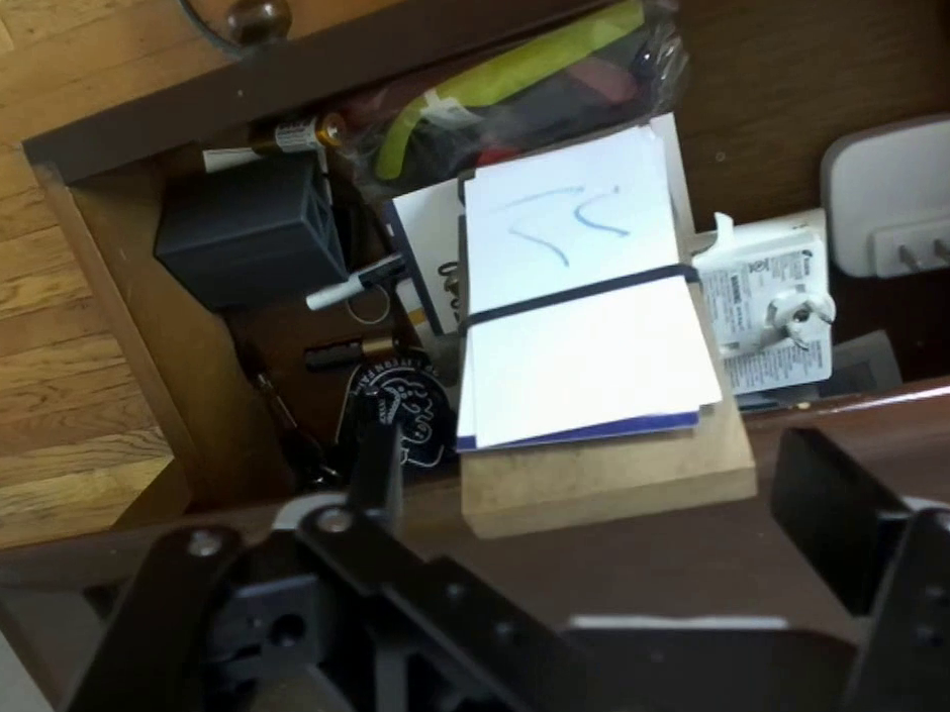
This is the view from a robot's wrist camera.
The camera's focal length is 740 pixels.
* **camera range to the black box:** 0.328 m
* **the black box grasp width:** 0.081 m
